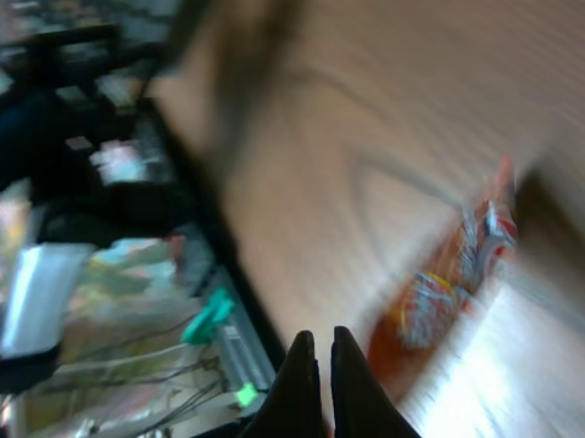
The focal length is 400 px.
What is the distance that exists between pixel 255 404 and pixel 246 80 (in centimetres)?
30.2

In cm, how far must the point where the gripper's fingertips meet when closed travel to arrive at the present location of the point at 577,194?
17.1

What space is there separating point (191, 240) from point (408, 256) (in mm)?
247

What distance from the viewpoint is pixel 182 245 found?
0.437 metres

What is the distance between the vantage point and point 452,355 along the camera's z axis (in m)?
0.233

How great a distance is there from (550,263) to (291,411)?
0.190 metres

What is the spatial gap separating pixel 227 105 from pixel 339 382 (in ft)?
1.280

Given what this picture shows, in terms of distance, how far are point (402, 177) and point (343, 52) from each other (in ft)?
0.375

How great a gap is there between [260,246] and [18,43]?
0.812ft

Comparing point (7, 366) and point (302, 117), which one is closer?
point (302, 117)

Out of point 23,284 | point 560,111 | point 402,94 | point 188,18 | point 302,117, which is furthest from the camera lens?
point 188,18

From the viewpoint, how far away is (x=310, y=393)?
0.066 meters

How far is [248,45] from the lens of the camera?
396 millimetres

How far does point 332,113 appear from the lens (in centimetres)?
31.1

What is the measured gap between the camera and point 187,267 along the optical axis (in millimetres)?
430

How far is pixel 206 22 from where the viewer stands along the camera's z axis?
1.487 feet

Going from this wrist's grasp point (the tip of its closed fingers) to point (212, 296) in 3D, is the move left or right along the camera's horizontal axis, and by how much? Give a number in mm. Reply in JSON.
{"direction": "left", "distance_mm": 83}

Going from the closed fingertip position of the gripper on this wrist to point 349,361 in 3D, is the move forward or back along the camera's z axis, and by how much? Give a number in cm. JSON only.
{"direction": "back", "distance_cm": 2.0}

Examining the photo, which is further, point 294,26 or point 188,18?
point 188,18

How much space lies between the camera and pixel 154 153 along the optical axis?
0.498 meters

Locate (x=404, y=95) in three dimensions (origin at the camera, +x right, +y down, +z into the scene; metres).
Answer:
(0.076, -0.084, 0.263)

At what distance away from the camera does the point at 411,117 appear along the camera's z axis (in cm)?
25.9

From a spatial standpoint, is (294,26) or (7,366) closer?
(294,26)

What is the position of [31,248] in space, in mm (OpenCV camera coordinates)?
(-233, 27, 365)

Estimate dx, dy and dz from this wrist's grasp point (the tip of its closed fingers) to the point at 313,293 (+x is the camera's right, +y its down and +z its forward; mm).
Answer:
(13, 26, 226)

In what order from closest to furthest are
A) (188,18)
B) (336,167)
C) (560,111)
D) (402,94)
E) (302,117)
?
(560,111), (402,94), (336,167), (302,117), (188,18)

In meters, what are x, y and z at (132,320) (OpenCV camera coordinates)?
(-0.601, 0.383, 1.522)
